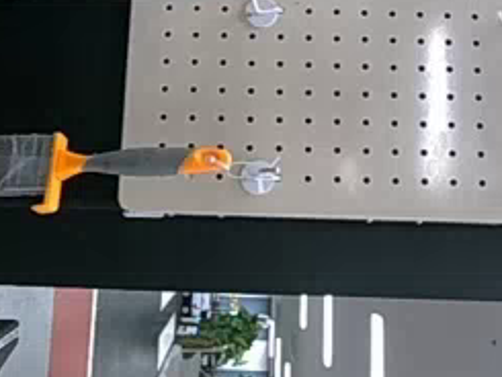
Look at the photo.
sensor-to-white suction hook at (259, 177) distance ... 41.6 cm
